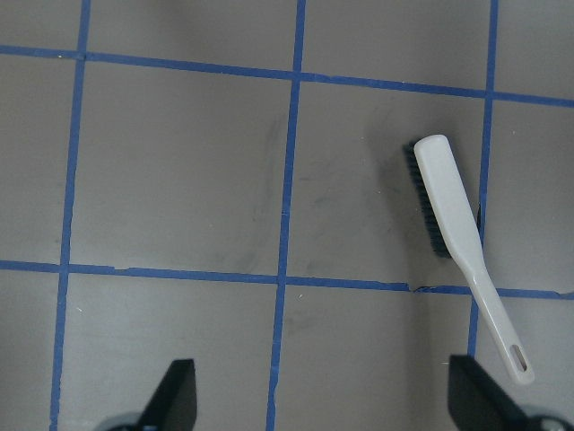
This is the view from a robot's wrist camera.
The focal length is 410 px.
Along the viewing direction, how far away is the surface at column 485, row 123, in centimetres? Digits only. 50.4
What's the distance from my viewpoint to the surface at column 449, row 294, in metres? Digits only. 0.503
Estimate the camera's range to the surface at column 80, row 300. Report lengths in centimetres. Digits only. 46.6
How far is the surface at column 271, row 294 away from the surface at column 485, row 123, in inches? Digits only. 13.0
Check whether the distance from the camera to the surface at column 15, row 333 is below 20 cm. No
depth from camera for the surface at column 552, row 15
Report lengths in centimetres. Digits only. 50.9
